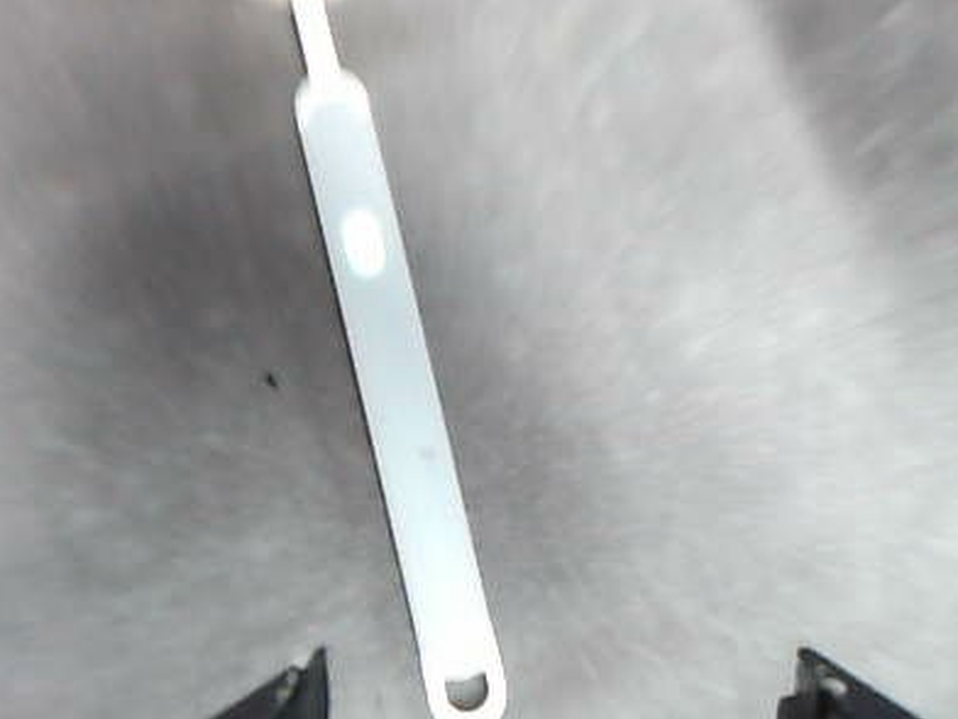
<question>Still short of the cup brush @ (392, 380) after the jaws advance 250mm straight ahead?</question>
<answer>no</answer>
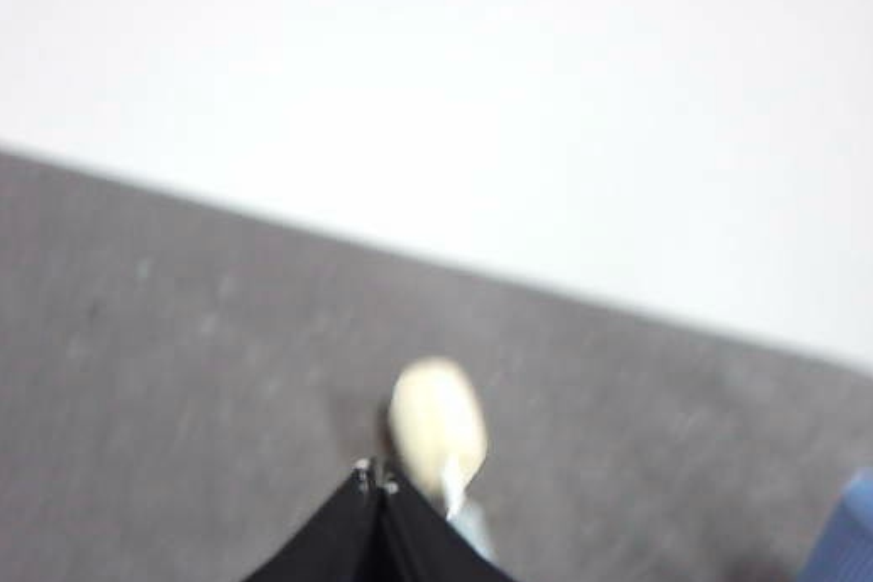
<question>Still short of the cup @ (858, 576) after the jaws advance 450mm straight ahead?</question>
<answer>no</answer>
